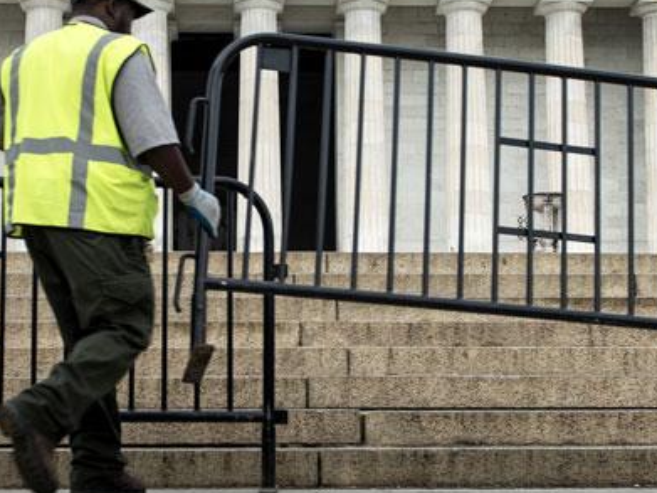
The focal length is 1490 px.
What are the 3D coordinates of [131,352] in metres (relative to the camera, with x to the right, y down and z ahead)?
(-0.75, 0.40, 5.70)

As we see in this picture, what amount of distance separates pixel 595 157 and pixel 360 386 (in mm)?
1988

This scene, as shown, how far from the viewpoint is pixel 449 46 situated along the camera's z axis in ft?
123

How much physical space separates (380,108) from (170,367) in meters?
27.4

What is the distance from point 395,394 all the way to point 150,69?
310 centimetres

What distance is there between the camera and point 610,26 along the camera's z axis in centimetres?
4025

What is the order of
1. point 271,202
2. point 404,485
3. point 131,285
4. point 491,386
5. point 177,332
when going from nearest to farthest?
point 131,285
point 404,485
point 491,386
point 177,332
point 271,202

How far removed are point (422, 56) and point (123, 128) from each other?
1.64 meters

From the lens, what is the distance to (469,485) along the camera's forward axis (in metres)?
6.92

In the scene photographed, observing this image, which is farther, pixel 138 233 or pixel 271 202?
pixel 271 202

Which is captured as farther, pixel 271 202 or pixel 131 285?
pixel 271 202

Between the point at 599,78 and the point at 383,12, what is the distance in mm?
31084

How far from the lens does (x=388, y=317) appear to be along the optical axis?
10.8 meters

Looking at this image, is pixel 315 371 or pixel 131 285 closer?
pixel 131 285

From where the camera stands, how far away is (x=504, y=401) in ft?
27.6

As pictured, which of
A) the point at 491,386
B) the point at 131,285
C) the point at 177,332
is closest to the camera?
the point at 131,285

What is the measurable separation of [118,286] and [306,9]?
33.1 metres

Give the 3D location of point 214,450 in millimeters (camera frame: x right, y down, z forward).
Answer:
(-530, 941, 6968)

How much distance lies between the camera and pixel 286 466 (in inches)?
273

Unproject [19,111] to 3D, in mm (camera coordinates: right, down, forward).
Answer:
(-1240, -539, 5954)

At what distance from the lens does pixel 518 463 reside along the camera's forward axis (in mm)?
6928

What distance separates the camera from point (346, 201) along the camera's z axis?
32.6 metres

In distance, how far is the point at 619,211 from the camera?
3622 centimetres
